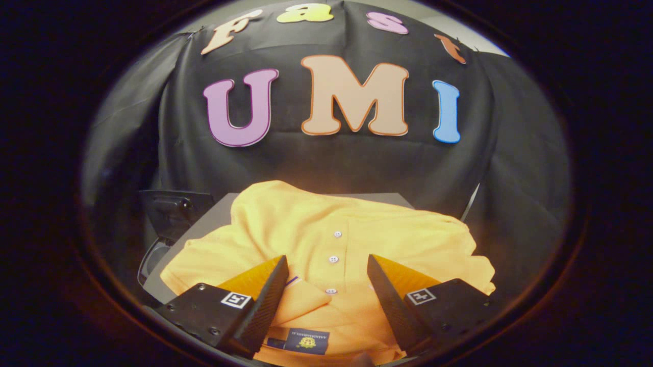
Prompt: how far is the spot at pixel (457, 133) from the spot at pixel (217, 169) in real life
Response: about 948 millimeters

Prompt: Tell me how far into the scene the spot at pixel (458, 195) sits, measured from the camera.
Response: about 609 millimeters

Prompt: Given the spot at pixel (457, 133) and the spot at pixel (463, 210), return the one farther from the camera.
Response: the spot at pixel (463, 210)

Prompt: At what distance from the camera does the spot at pixel (220, 149) appear?
Response: about 486 millimeters

Prompt: Tell me how far it is between the spot at pixel (426, 103) and the spot at pixel (220, 149).
Response: about 752 millimeters

Prompt: how far away is the spot at pixel (217, 169) from the camera in this shot
Response: about 521 millimeters

